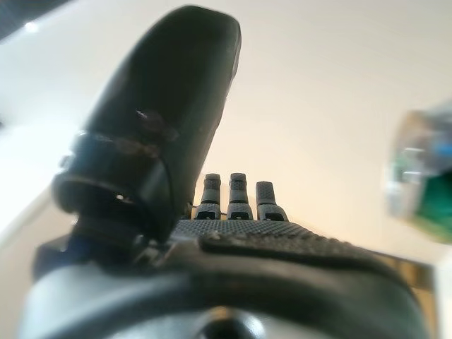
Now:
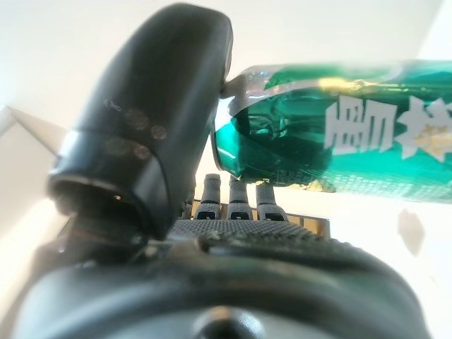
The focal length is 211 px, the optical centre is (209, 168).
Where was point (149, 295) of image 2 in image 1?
moved
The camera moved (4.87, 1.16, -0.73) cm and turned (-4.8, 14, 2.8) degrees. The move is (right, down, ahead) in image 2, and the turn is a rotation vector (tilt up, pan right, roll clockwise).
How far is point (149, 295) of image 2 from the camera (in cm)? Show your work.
Same point in image 1: it moved, so can't triangulate
Estimated depth ≈ 4.7 cm
